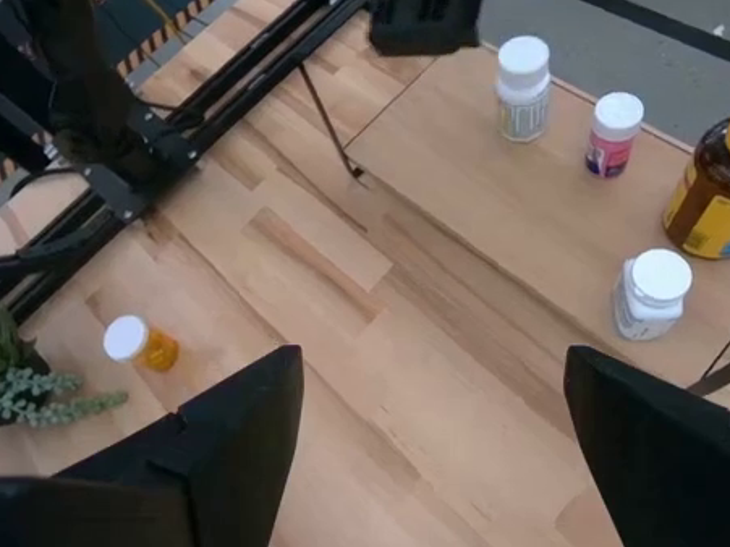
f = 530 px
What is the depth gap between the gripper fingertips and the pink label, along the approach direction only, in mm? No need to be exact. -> 375
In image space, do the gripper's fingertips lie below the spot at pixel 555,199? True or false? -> true
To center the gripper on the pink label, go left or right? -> right
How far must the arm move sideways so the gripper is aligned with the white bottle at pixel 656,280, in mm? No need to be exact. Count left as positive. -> -175
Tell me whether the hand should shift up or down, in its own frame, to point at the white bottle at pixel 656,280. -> down
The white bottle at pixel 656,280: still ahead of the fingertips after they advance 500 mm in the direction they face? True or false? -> false
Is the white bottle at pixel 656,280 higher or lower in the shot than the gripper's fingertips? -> higher
